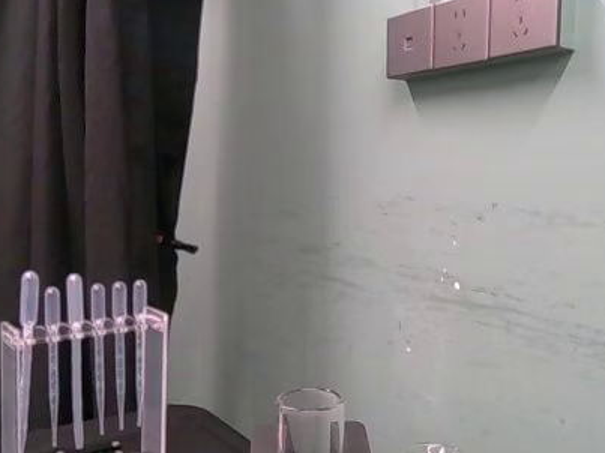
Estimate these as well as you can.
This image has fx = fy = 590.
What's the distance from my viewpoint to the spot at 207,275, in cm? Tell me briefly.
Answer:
The spot at 207,275 appears at a camera distance of 136.8 cm.
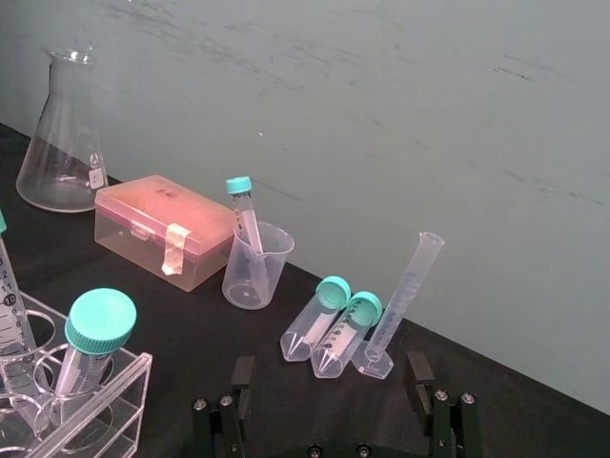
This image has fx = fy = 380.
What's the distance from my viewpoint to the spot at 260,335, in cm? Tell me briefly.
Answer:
The spot at 260,335 appears at a camera distance of 31.7 cm.
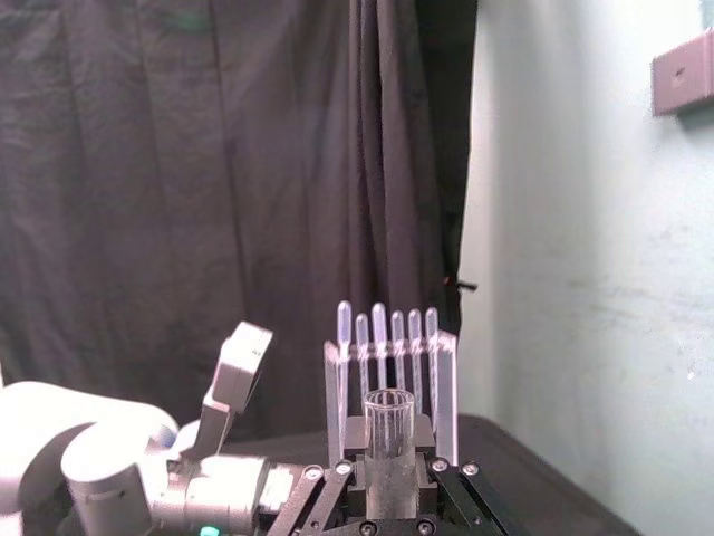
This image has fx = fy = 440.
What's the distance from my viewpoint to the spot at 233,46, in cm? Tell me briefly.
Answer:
The spot at 233,46 appears at a camera distance of 109.9 cm.
